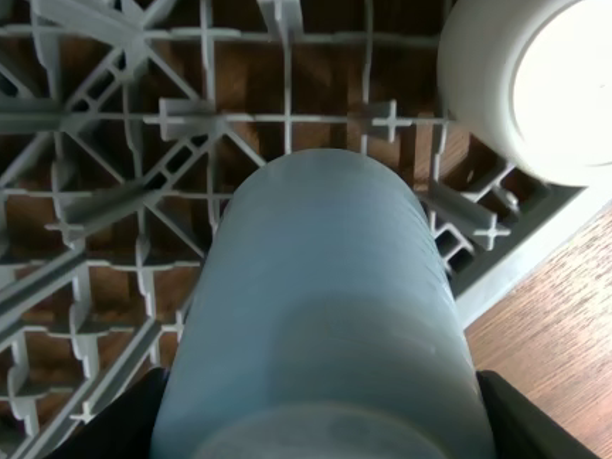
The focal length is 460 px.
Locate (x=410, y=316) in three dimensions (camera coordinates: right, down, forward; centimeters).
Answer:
(1.8, 1.5, 7.9)

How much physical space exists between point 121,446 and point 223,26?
0.200m

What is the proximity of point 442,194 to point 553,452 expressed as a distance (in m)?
0.161

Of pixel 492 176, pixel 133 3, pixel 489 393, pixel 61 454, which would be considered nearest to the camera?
pixel 61 454

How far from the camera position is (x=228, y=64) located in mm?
227

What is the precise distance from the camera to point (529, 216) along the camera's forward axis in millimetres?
234

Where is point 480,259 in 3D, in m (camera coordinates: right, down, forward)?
(0.092, 0.016, 0.239)

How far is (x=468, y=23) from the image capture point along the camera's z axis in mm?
156

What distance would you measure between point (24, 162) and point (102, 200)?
0.052m

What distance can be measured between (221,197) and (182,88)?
0.184 feet

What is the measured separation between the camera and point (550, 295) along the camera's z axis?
10.55 inches

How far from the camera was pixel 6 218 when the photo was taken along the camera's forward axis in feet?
0.805

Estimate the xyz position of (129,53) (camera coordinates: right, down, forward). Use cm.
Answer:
(-8.3, -8.4, 21.9)

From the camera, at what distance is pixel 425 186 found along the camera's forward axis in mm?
239

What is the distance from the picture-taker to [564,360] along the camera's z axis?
27.9 cm

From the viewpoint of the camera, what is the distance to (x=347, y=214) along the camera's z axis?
0.102m

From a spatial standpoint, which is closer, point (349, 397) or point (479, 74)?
point (349, 397)

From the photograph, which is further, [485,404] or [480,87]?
[480,87]

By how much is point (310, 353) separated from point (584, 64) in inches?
4.43

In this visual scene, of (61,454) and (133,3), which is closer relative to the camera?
(61,454)

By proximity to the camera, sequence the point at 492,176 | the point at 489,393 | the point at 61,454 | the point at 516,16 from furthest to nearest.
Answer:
the point at 492,176 > the point at 516,16 > the point at 489,393 > the point at 61,454

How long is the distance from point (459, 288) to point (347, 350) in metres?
0.186

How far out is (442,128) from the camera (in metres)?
0.231
